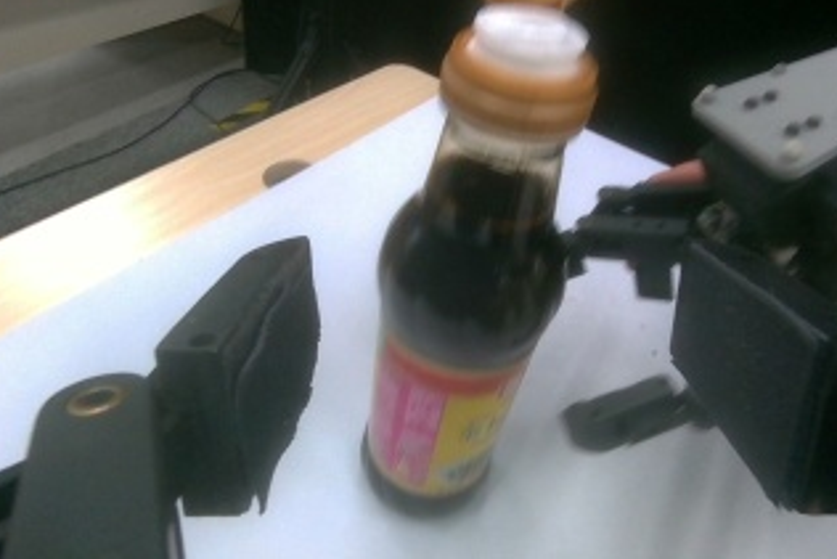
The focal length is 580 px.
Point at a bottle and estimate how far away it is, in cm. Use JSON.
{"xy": [472, 276], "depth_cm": 17.5}
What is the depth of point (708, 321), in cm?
9.1
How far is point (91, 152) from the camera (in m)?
1.528
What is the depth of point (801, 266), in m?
0.208
